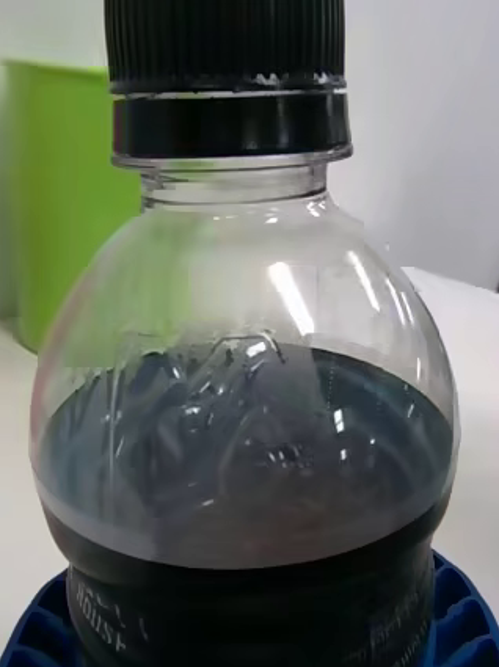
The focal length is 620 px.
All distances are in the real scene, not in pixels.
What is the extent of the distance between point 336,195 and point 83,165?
1.686ft

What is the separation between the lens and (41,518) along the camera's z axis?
32.4 centimetres

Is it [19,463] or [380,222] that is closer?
[19,463]

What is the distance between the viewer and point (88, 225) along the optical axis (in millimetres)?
465

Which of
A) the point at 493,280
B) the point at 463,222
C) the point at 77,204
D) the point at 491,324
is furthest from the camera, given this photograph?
the point at 493,280

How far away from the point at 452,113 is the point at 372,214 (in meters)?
0.236

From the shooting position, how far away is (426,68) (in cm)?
93.6

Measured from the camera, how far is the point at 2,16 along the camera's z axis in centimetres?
49.9

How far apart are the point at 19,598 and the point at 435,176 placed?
0.992 metres

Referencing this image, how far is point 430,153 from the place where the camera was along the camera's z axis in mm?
1040

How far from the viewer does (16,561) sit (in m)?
0.292

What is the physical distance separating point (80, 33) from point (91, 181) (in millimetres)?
179

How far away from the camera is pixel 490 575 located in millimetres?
310

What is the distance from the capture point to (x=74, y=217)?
464 mm

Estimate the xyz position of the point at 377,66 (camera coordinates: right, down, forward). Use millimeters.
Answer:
(174, -361, 852)

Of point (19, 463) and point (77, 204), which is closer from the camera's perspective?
point (19, 463)

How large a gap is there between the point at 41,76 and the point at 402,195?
71.0cm

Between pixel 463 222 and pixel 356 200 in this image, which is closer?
pixel 356 200

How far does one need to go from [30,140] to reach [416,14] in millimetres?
643

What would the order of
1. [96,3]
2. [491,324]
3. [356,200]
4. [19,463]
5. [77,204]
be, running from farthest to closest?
[356,200] → [491,324] → [96,3] → [77,204] → [19,463]

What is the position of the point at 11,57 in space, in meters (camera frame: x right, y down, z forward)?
(-0.192, -0.223, 0.514)

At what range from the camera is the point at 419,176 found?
1.043 m

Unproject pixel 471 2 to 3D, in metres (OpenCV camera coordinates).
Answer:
(0.338, -0.503, 0.956)
